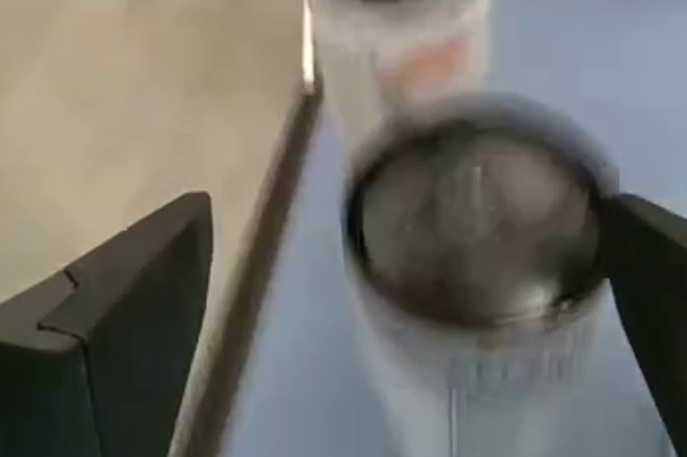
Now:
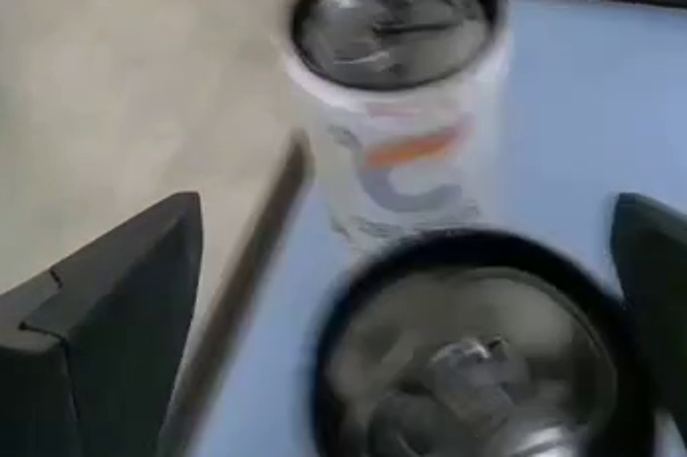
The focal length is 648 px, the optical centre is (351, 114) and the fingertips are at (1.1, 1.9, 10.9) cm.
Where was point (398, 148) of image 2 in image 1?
[411, 63]
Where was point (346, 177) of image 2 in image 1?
[366, 101]
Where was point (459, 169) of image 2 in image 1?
[462, 88]
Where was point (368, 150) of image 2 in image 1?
[386, 62]
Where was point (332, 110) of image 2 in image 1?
[349, 38]
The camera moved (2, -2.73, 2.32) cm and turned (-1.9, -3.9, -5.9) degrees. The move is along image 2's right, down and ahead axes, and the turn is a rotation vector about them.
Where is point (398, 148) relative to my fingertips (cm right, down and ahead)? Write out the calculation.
Match in image 1: (411, 63)
Lens distortion: small
Without the rotation = (411, 63) rotated by (1.9, 3.9, 5.9) degrees = (462, 50)
Parallax in y = 50 - 148 = -98 px
Pixels from centre = 50 - 114 = -64 px
Depth = (focal length * move down - pixels from centre * move ahead) / parallax = (648 * (-2.73) - (-64) * 2.32) / (-98) = (-1769.04 - (-148.48)) / (-98) = -1620.56 / (-98) = 16.5 cm
Right of the camera = (x - centre x) * depth / focal length = (398 - 351) * 16.5 / 648 = 1.2 cm
Down from the camera = (y - centre y) * depth / focal length = (148 - 114) * 16.5 / 648 = 0.9 cm
Offset = (right, down, depth) - fingertips = (1.2, 0.9, 16.5) - (1.1, 1.9, 10.9) = (0.1, -1.0, 5.6) cm
Would the fingertips close on that exact spot? no
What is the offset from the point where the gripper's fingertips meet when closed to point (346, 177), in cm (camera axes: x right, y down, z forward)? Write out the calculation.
Match in image 1: (366, 101)
Lens distortion: small
Without the rotation = (366, 101) rotated by (1.9, 3.9, 5.9) degrees = (413, 83)
Parallax in y = 83 - 177 = -94 px
Pixels from centre = 83 - 114 = -31 px
Depth = (focal length * move down - pixels from centre * move ahead) / parallax = (648 * (-2.73) - (-31) * 2.32) / (-94) = (-1769.04 - (-71.92)) / (-94) = -1697.12 / (-94) = 18.1 cm
Right of the camera = (x - centre x) * depth / focal length = (346 - 351) * 18.1 / 648 = -0.1 cm
Down from the camera = (y - centre y) * depth / focal length = (177 - 114) * 18.1 / 648 = 1.8 cm
Offset = (right, down, depth) - fingertips = (-0.1, 1.8, 18.1) - (1.1, 1.9, 10.9) = (-1.2, -0.1, 7.2) cm
Would the fingertips close on that exact spot? no
